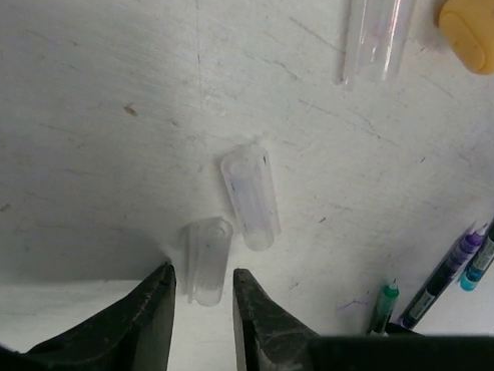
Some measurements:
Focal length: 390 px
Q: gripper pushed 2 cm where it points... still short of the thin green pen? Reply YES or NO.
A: YES
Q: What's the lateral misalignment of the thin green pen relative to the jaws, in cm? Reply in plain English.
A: The sideways correction needed to align the end effector with the thin green pen is 10.9 cm to the right.
